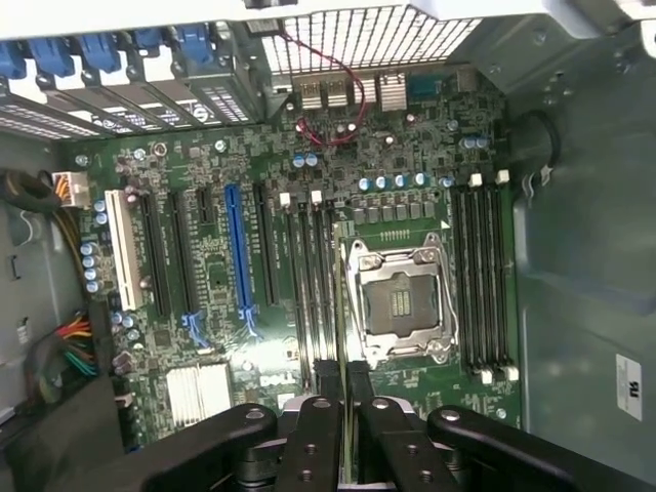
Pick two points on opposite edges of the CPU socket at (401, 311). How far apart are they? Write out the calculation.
Real span: about 8.2 cm
Endpoints: (396, 249), (406, 356)
Apparent span = sqrt((406 - 396)^2 + (356 - 249)^2) = 107 px
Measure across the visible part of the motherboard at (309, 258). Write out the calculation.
Real span: about 31.5 cm
Endpoints: (85, 274), (512, 244)
Apparent span = sqrt((512 - 85)^2 + (274 - 244)^2) = 428 px
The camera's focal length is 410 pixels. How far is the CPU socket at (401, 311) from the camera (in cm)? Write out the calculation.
Distance = focal length * real span / apparent span = 410 * 8.2 / 107 = 31.4 cm
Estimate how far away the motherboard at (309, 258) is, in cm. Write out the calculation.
Distance = focal length * real span / apparent span = 410 * 31.5 / 428 = 30.2 cm
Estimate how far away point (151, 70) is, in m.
0.183
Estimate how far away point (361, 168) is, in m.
0.296
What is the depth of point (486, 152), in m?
0.299
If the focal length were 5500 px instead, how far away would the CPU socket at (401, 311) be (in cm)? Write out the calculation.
Distance = focal length * real span / apparent span = 5500 * 8.2 / 107 = 421.5 cm
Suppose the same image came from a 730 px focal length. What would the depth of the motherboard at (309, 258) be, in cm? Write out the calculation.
Distance = focal length * real span / apparent span = 730 * 31.5 / 428 = 53.7 cm
